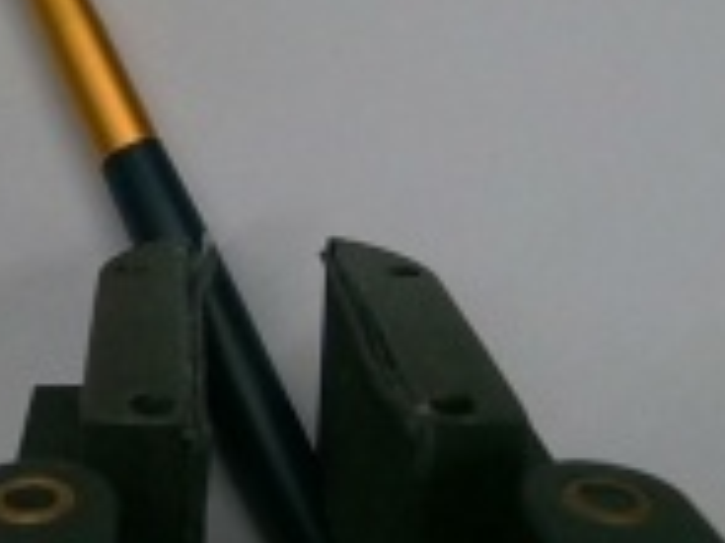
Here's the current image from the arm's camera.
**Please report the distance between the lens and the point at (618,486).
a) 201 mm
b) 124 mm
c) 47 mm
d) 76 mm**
d)

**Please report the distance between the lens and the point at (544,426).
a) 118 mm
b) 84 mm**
a)

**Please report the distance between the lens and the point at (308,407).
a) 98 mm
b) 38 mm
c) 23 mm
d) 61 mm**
a)

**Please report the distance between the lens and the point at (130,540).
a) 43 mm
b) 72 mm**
b)

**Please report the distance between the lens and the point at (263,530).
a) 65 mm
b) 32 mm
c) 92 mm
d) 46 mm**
c)

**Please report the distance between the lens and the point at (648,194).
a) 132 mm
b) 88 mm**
a)

